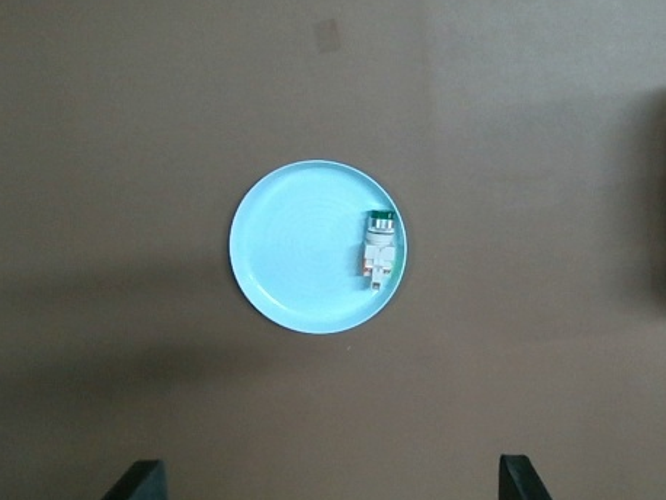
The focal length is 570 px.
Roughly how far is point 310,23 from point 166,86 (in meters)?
0.157

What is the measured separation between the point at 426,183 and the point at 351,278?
128 mm

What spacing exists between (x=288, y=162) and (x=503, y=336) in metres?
0.300

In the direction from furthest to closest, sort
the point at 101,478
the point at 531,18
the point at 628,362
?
the point at 101,478
the point at 628,362
the point at 531,18

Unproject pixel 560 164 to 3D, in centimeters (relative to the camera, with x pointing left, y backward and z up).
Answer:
(-23.8, -57.4, 8.9)

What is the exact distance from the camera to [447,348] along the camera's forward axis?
0.617 meters

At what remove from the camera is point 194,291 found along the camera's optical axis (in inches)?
24.30

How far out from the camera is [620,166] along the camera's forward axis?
571mm

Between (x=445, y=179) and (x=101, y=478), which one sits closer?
(x=445, y=179)

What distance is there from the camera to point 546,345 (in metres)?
0.611

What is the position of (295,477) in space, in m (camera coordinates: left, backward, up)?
(0.043, -0.655, -0.265)

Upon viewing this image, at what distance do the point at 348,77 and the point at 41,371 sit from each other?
0.464 m

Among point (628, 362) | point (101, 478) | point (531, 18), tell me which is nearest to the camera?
point (531, 18)

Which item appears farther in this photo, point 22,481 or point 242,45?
point 22,481

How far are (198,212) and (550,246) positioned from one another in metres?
0.375

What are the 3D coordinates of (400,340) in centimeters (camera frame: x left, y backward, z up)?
(-7.5, -61.8, -10.0)

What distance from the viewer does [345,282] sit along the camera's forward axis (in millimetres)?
606

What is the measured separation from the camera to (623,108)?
0.560 m

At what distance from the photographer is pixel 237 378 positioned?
0.634 meters

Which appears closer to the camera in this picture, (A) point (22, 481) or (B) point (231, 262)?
(B) point (231, 262)

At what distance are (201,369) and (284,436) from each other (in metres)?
0.121

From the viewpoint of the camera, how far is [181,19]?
1.853 feet

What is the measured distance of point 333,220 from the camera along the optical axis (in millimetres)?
593
